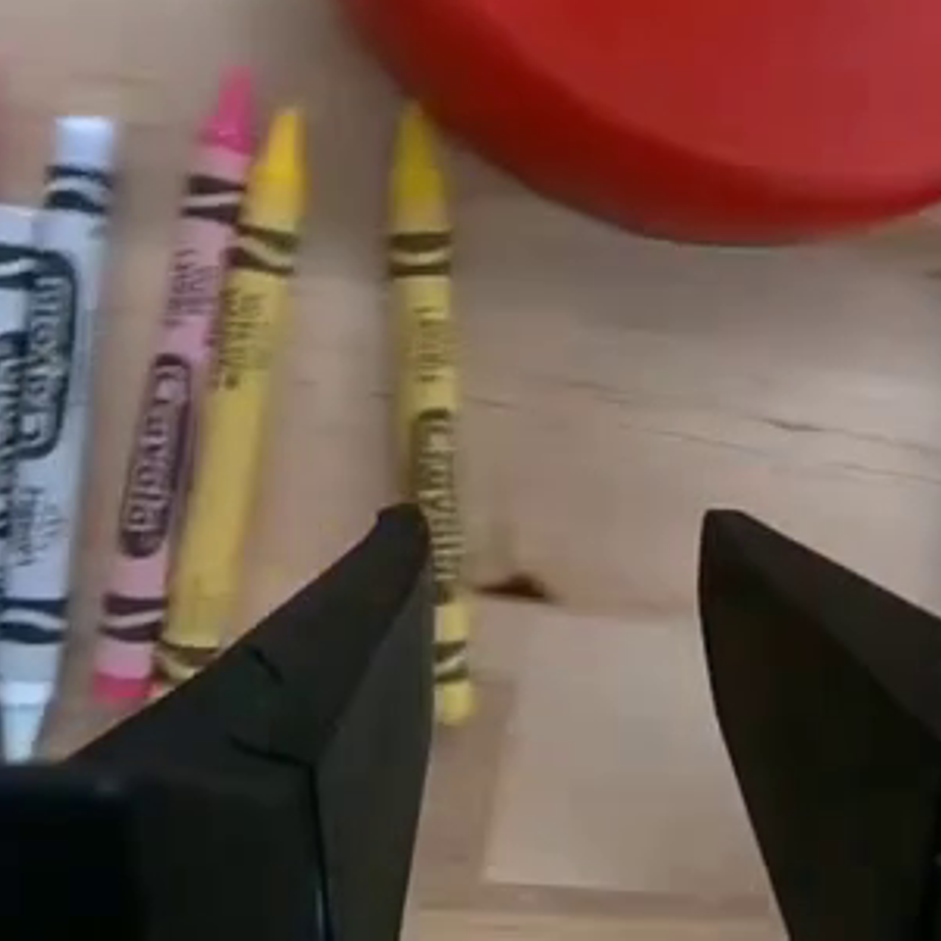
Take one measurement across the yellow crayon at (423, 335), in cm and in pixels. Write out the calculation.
Actual span ≈ 9.4 cm
Opposite edges: (413, 107), (442, 719)
Span in the image = √((442 - 413)² + (719 - 107)²) = 613 px
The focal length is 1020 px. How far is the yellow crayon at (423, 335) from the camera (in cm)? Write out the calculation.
Distance from the camera = focal length · actual span / span in the image = 1020 · 9.4 / 613 = 15.6 cm
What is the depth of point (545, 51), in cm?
13.5
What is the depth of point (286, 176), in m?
0.15
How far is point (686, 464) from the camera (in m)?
0.17
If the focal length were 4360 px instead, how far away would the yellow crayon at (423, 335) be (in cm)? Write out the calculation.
Distance from the camera = focal length · actual span / span in the image = 4360 · 9.4 / 613 = 66.9 cm
